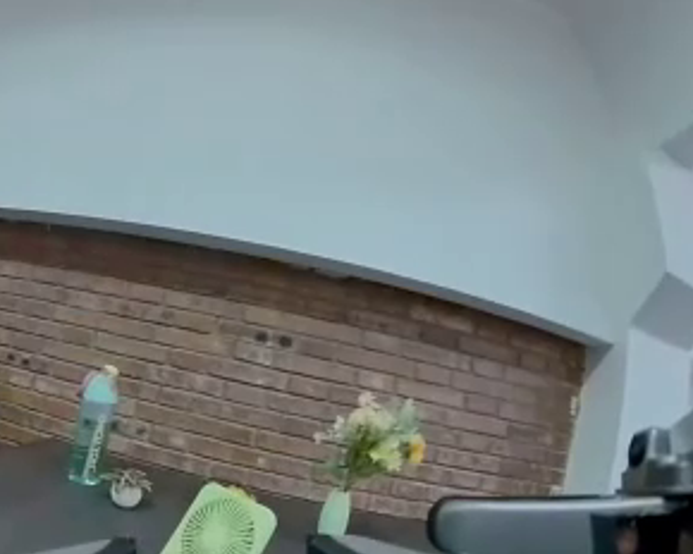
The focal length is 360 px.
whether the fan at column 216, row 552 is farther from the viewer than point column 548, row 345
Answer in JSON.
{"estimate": false}
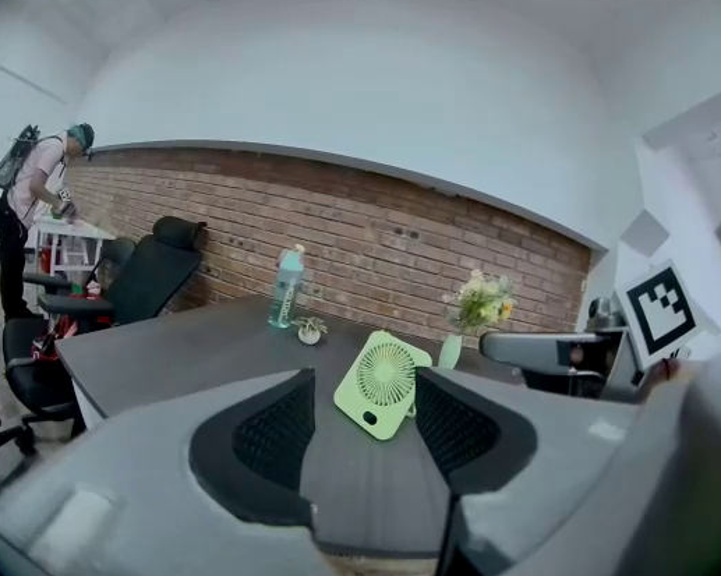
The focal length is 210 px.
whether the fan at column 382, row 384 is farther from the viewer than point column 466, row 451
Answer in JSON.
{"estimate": true}
